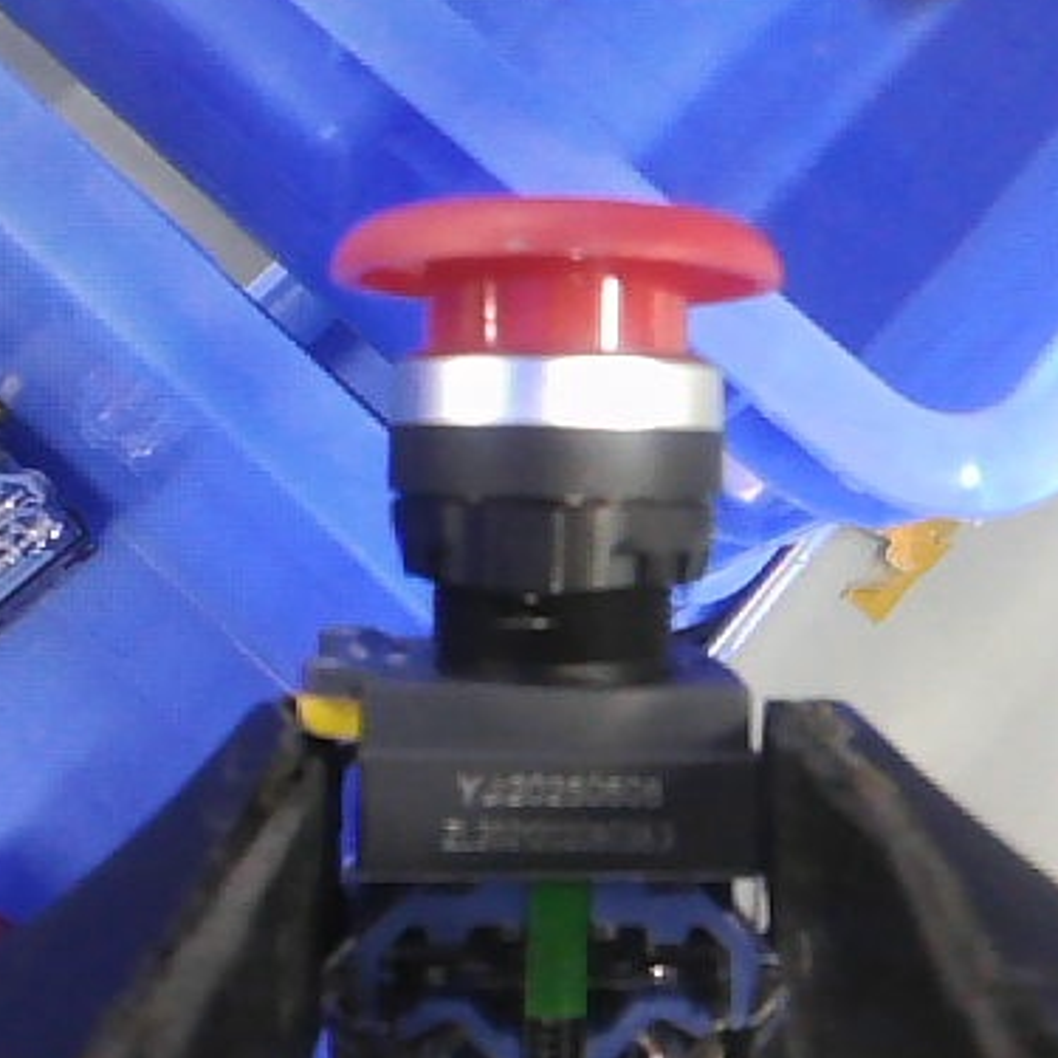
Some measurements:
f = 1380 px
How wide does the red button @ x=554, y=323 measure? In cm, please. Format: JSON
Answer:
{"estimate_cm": 1.1}
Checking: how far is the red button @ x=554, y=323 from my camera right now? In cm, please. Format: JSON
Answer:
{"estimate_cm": 10.1}
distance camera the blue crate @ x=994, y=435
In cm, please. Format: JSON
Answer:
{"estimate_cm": 19.4}
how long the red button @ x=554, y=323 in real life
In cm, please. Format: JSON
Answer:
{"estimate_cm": 3.5}
